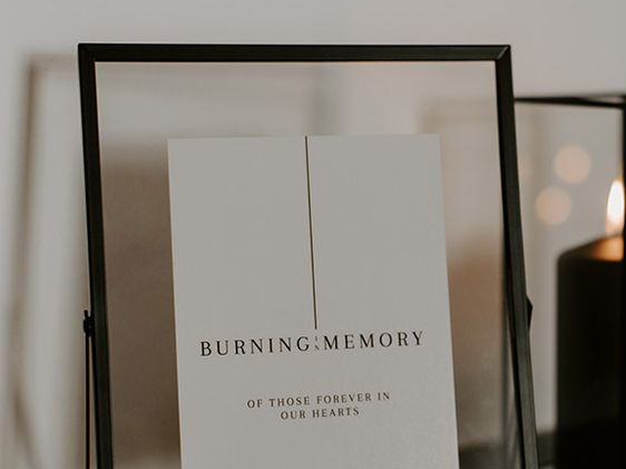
| the black pillar candle at (x=605, y=374) depth estimate | 85.3 centimetres |
| camera depth of the glass picture frame at (x=149, y=329) | 72.9 centimetres |
| shallower of the black picture frame at (x=100, y=320) and point (x=508, y=31) | the black picture frame at (x=100, y=320) |
| dist the glass picture frame at (x=149, y=329) to point (x=143, y=375) | 2.2 centimetres |
| the candle flame at (x=615, y=208) distance from viewpoint | 85.1 centimetres |
| point (x=143, y=375) range from camera | 72.1 centimetres |
| point (x=483, y=54) distance from lens | 78.0 centimetres |
